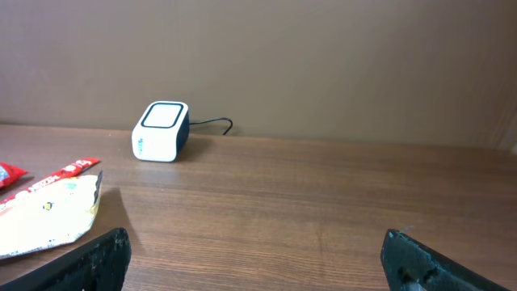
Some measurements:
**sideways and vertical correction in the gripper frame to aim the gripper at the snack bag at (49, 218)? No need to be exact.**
Left 25 centimetres and down 14 centimetres.

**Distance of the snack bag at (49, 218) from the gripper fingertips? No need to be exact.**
About 33 centimetres.

